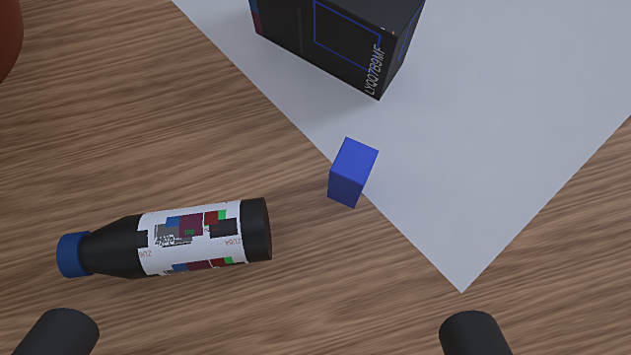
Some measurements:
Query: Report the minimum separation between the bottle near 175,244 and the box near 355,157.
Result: approx. 44mm
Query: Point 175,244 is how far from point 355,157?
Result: approx. 124mm
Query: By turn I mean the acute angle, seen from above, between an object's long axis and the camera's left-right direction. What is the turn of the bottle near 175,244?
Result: approx. 8°
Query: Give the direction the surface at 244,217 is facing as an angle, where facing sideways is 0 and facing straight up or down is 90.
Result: approx. 75°
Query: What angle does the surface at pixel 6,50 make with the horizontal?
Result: approx. 68°
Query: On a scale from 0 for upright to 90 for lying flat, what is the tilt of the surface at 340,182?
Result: approx. 0°
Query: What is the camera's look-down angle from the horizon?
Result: approx. 74°
